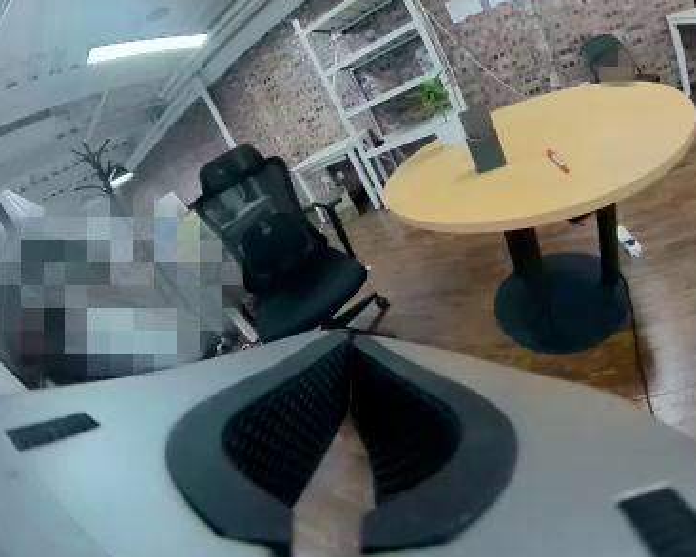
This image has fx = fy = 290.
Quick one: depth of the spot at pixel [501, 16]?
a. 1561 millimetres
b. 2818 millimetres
a. 1561 millimetres
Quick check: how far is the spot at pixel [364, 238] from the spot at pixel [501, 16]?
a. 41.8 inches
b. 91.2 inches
b. 91.2 inches
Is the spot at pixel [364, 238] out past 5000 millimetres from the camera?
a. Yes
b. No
b. No
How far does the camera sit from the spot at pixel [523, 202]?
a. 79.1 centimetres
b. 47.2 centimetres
b. 47.2 centimetres
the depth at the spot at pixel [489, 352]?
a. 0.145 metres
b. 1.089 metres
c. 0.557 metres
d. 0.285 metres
b. 1.089 metres
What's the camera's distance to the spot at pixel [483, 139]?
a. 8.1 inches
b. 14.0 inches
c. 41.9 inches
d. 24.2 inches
d. 24.2 inches
